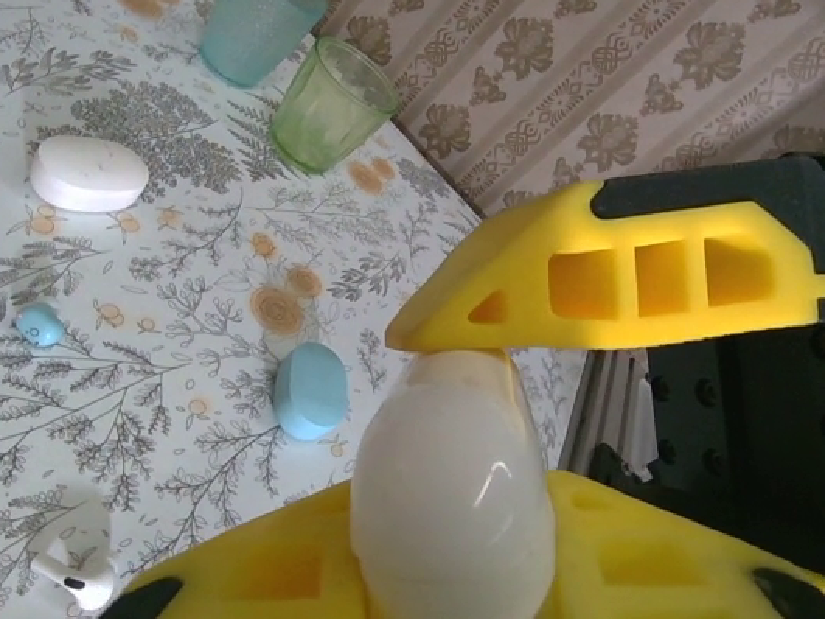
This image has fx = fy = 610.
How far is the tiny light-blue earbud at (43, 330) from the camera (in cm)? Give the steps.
True size: about 2.2 cm
Edge pixels: (28, 305), (52, 345)
Size in the image = sqrt((52 - 28)^2 + (345 - 305)^2) = 47 px
Distance from the camera = focal length * true size / size in the image = 610 * 2.2 / 47 = 28.6 cm
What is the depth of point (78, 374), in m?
0.294
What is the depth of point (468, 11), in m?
0.677
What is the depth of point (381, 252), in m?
0.532
